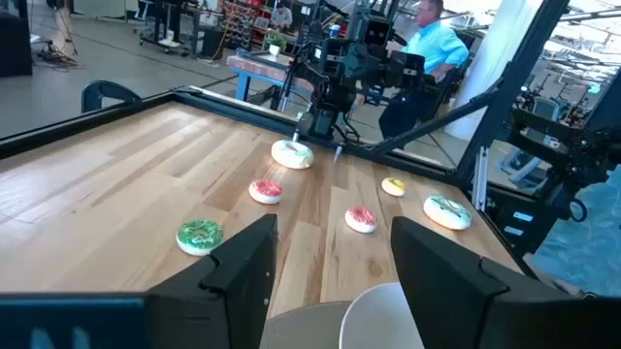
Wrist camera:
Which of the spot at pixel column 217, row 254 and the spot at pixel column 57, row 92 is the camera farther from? spot at pixel column 57, row 92
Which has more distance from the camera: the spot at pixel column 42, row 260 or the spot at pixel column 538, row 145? spot at pixel column 538, row 145
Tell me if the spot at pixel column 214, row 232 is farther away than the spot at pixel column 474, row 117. no
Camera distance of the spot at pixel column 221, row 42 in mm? 4044
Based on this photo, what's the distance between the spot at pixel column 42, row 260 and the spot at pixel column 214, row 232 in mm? 149
